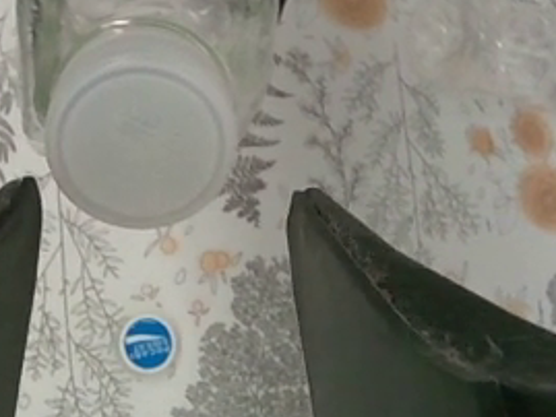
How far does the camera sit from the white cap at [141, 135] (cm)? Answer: 13.3 cm
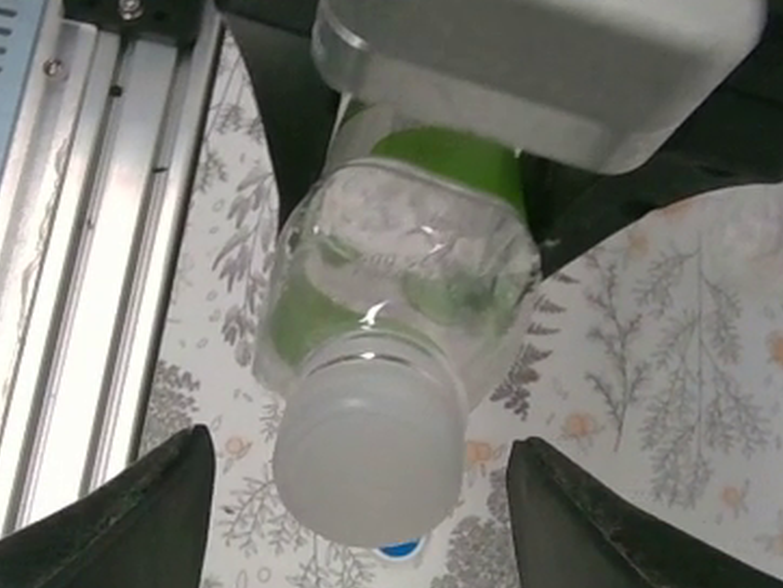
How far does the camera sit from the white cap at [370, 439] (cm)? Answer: 13.9 cm
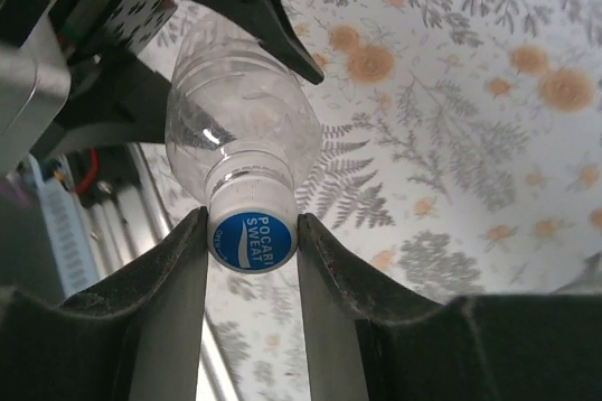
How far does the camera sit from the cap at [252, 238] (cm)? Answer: 13.6 cm
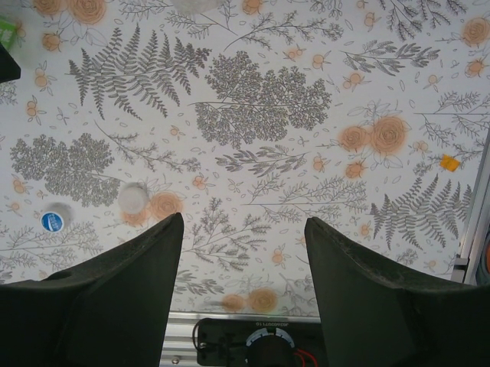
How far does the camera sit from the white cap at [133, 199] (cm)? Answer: 36.9 cm
